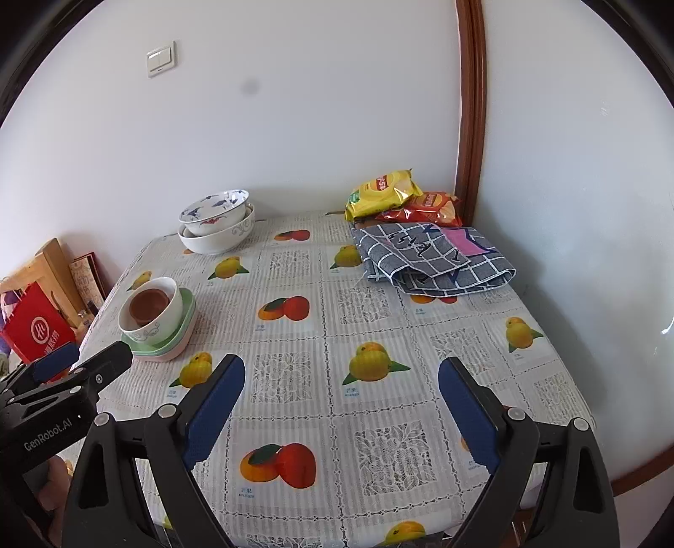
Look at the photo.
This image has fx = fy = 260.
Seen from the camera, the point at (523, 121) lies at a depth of 0.395 meters.
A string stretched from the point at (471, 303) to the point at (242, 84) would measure 0.709 meters.
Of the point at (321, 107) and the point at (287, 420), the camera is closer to the point at (287, 420).
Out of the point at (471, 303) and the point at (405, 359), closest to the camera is the point at (405, 359).
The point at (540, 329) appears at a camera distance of 0.346 meters.
